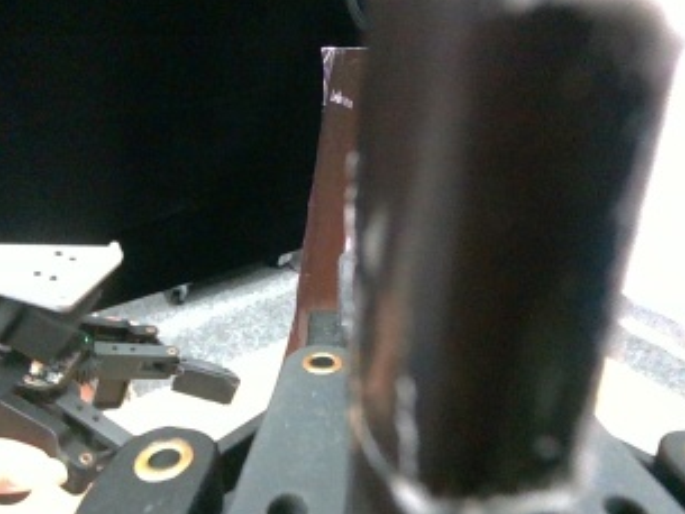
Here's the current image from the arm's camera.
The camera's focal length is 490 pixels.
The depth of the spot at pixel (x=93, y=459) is 9 in.
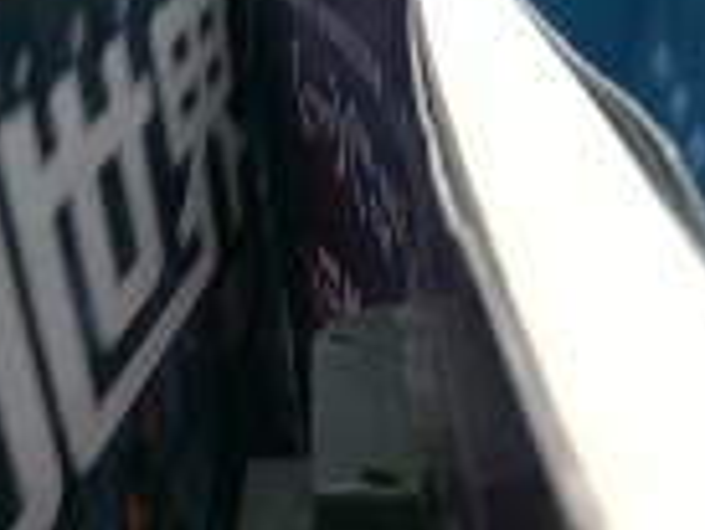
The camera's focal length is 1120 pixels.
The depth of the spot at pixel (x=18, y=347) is 4 in.
